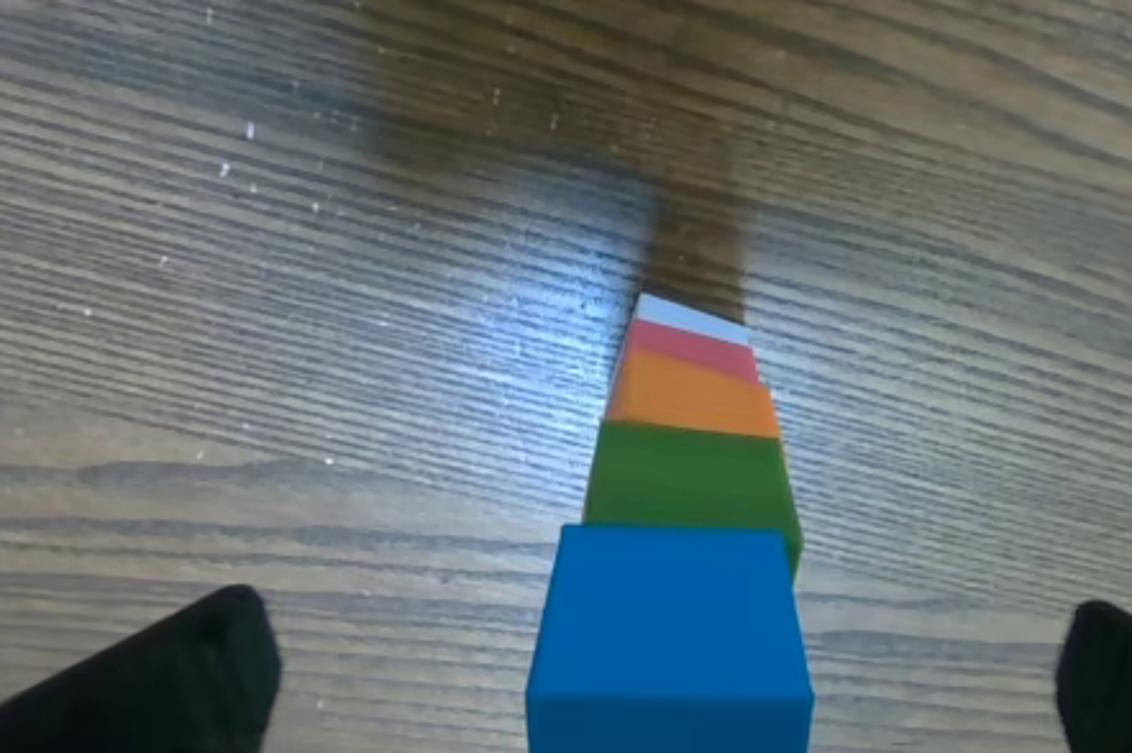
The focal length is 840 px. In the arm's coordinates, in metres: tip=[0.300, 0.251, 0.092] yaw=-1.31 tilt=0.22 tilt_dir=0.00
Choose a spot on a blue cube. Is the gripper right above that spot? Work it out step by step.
Blue cube: at (667, 656)
Going straight down, the gripper lands at: (670, 630)
Error right in the picture ~ 0.000 m
Error up in the picture ~ 0.003 m
Picture right, in the arm's axes = (cos(yaw), sin(yaw)) = (cos(-1.31), sin(-1.31)) = (0.258, -0.966)
Picture up, in the arm's axes = (-sin(yaw), cos(yaw)) = (0.966, 0.258)
Move = error right * picture right + error up * picture up = 0.000 * (0.258, -0.966) + 0.003 * (0.966, 0.258) = (0.003, 0.001) m
New position = tip + move = (0.300, 0.251) + (0.003, 0.001) = (0.303, 0.252) m
Distance to move = sqrt(0.003**2 + 0.001**2) = 0.003 m
Lined up (within 0.02 m)? 0.003 < 0.02, so yes
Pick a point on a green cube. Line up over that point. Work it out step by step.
Green cube: at (687, 469)
Going straight down, the gripper lands at: (670, 630)
Error right in the picture ~ 0.003 m
Error up in the picture ~ 0.010 m
Picture right, in the arm's axes = (cos(yaw), sin(yaw)) = (cos(-1.31), sin(-1.31)) = (0.258, -0.966)
Picture up, in the arm's axes = (-sin(yaw), cos(yaw)) = (0.966, 0.258)
Move = error right * picture right + error up * picture up = 0.003 * (0.258, -0.966) + 0.010 * (0.966, 0.258) = (0.010, 0.000) m
New position = tip + move = (0.300, 0.251) + (0.010, 0.000) = (0.310, 0.251) m
Distance to move = sqrt(0.010**2 + 0.000**2) = 0.010 m
Lined up to begin with (within 0.02 m)? 0.010 < 0.02, so yes
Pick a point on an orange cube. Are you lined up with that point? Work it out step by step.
Orange cube: at (687, 393)
Going straight down, the gripper lands at: (670, 630)
Error right in the picture ~ 0.002 m
Error up in the picture ~ 0.013 m
Picture right, in the arm's axes = (cos(yaw), sin(yaw)) = (cos(-1.31), sin(-1.31)) = (0.258, -0.966)
Picture up, in the arm's axes = (-sin(yaw), cos(yaw)) = (0.966, 0.258)
Move = error right * picture right + error up * picture up = 0.002 * (0.258, -0.966) + 0.013 * (0.966, 0.258) = (0.013, 0.001) m
New position = tip + move = (0.300, 0.251) + (0.013, 0.001) = (0.313, 0.252) m
Distance to move = sqrt(0.013**2 + 0.001**2) = 0.013 m
Lined up (within 0.02 m)? 0.013 < 0.02, so yes
